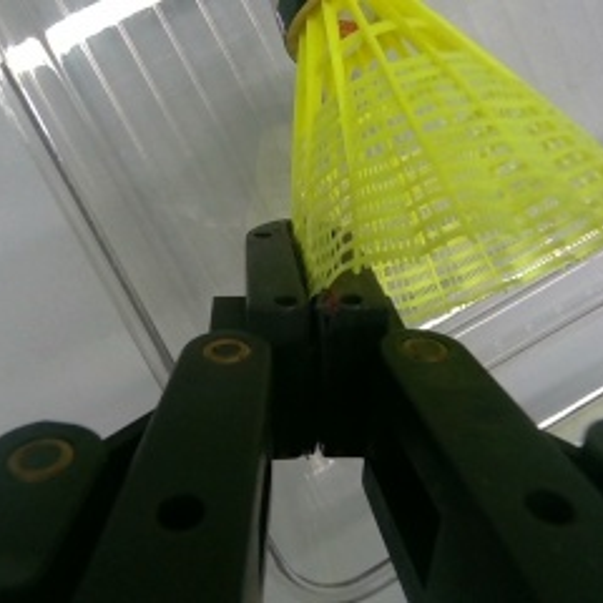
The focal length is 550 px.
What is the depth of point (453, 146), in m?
0.090
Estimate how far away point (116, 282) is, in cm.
14.3
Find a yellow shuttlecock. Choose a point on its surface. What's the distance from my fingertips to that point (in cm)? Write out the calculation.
Where the fingertips would meet: at (290, 278), depth ≈ 10.8 cm
Yellow shuttlecock: at (461, 192), depth ≈ 8.9 cm
Forward = object depth - fingertip depth = 8.9 - 10.8 = -1.9 cm
Right of the fingertips ≈ 2.7 cm
Down from the fingertips ≈ -1.3 cm
Total distance = √(forward² + right² + down²) = √((-1.9)² + 2.7² + (-1.3)²) = 3.5 cm
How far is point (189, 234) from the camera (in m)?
0.144
